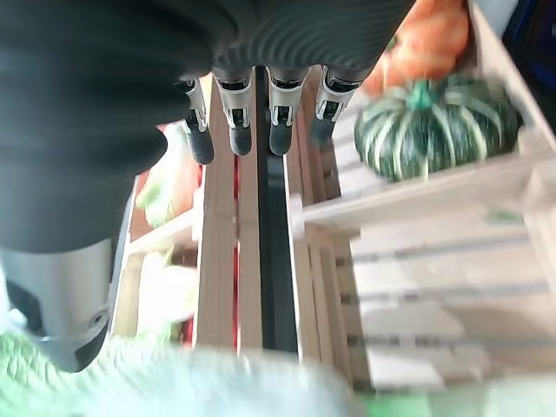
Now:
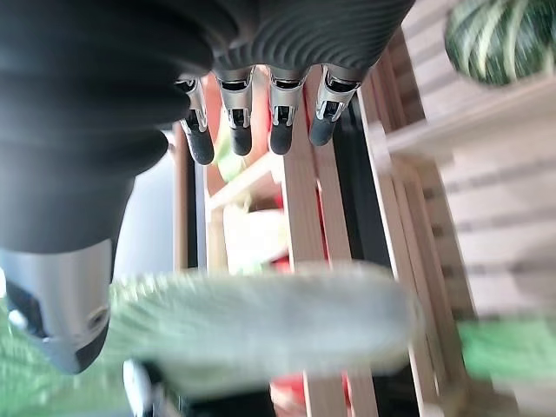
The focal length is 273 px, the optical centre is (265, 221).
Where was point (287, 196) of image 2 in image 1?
[202, 257]
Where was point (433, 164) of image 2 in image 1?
[345, 235]
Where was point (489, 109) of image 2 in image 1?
[382, 199]
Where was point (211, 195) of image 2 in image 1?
[132, 240]
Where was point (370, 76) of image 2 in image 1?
[297, 151]
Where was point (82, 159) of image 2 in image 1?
on the gripper
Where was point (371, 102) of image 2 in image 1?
[295, 174]
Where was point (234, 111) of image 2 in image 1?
on the gripper
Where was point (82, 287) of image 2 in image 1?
on the gripper
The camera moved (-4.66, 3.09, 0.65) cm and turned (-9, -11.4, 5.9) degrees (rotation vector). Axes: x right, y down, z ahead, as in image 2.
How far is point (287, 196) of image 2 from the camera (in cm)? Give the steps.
Match in image 1: (202, 257)
Lens distortion: small
With the camera's turn undone = (202, 257) rotated by (9, 11.4, -5.9) degrees = (259, 217)
Disparity in x = 259 - 287 = -28 px
Pixels from centre = 259 - 265 = -6 px
Depth = (focal length * move right - pixels from centre * move ahead) / disparity = (273 * (-4.66) - (-6) * 0.65) / (-28) = (-1272.18 - (-3.9)) / (-28) = -1268.28 / (-28) = 45.3 cm
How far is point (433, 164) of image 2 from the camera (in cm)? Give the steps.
Match in image 1: (345, 235)
Lens distortion: small
With the camera's turn undone = (345, 235) rotated by (9, 11.4, -5.9) degrees = (408, 179)
Disparity in x = 408 - 433 = -25 px
Pixels from centre = 408 - 265 = 143 px
Depth = (focal length * move right - pixels from centre * move ahead) / disparity = (273 * (-4.66) - 143 * 0.65) / (-25) = (-1272.18 - 92.95) / (-25) = -1365.13 / (-25) = 54.6 cm
